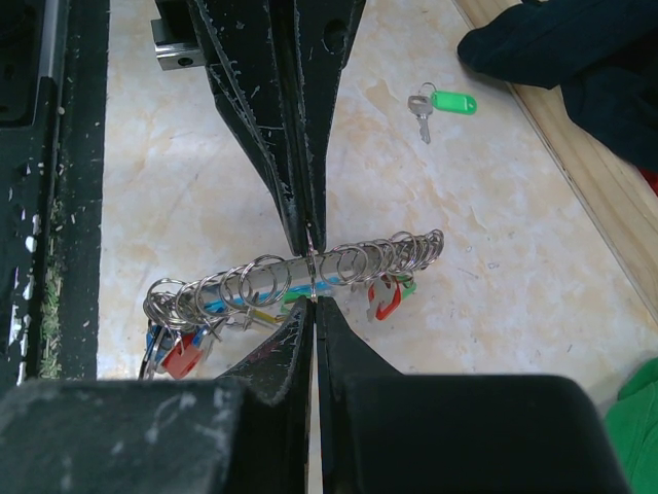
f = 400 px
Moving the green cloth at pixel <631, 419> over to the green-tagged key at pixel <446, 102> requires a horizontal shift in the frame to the left.
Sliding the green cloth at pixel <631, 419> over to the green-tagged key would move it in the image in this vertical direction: up.
